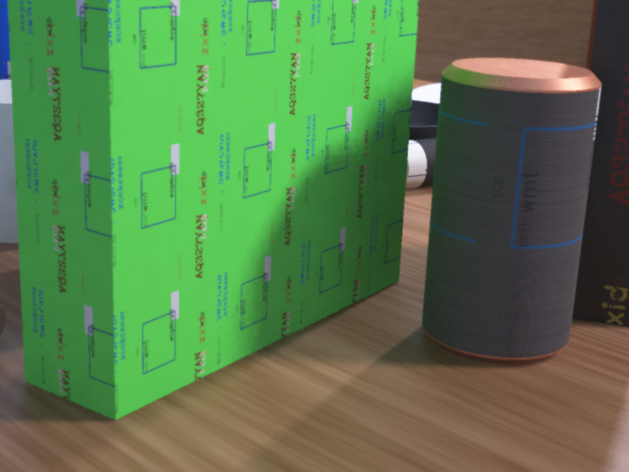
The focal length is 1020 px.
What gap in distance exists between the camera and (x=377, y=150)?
0.483 metres

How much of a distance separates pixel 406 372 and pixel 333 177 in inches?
3.70

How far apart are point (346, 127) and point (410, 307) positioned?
96 millimetres

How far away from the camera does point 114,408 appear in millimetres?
371

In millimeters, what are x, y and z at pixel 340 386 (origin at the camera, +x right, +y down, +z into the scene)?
(10, 60, 408)

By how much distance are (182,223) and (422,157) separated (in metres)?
0.344

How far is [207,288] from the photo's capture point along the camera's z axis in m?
0.400

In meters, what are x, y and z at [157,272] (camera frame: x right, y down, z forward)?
(-0.057, 0.013, 0.374)

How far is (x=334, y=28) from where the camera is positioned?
1.422 ft

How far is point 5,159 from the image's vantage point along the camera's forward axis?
548 mm

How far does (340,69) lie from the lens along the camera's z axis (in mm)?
443

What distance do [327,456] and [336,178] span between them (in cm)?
14.6

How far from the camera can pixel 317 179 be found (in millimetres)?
447

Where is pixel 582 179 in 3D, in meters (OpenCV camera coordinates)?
(0.110, -0.023, 0.419)

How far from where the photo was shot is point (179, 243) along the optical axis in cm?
38.0

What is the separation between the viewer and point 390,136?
1.608 ft

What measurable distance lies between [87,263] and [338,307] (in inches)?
6.07
